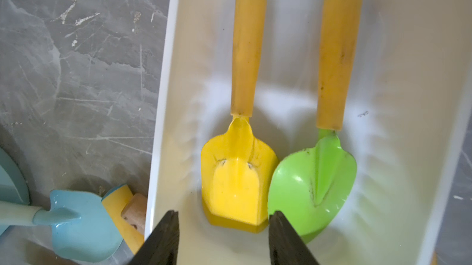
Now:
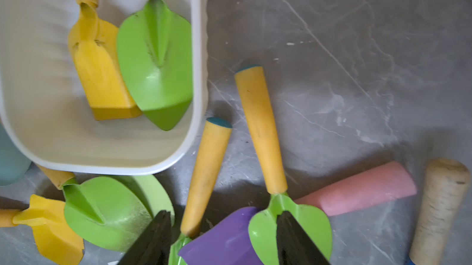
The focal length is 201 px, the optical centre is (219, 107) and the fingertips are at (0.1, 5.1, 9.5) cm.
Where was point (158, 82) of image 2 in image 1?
[306, 217]
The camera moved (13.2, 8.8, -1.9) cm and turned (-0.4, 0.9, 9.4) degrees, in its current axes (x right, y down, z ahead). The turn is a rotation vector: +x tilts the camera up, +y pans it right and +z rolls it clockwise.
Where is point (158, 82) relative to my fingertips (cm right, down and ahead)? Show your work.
In image 1: (306, 217)
Lens distortion: small
Corrected for the turn = (306, 217) rotated by (0.4, -0.9, -9.4) degrees = (318, 199)
Parallax in x = 318 − 158 = 160 px
Pixels from centre = 318 − 219 = 99 px
Depth = (focal length × move right − pixels from centre × move ahead) / parallax = (201 × 13.2 − 99 × (-1.9)) / 160 = (2653.2 − (-188.1)) / 160 = 2841.3 / 160 = 17.8 cm
Right of the camera = (x − centre x) × depth / focal length = (158 − 219) × 17.8 / 201 = -5.4 cm
Down from the camera = (y − centre y) × depth / focal length = (82 − 107) × 17.8 / 201 = -2.2 cm
Offset = (right, down, depth) − fingertips = (-5.4, -2.2, 17.8) − (0.1, 5.1, 9.5) = (-5.5, -7.3, 8.3) cm
Between the fingers? no
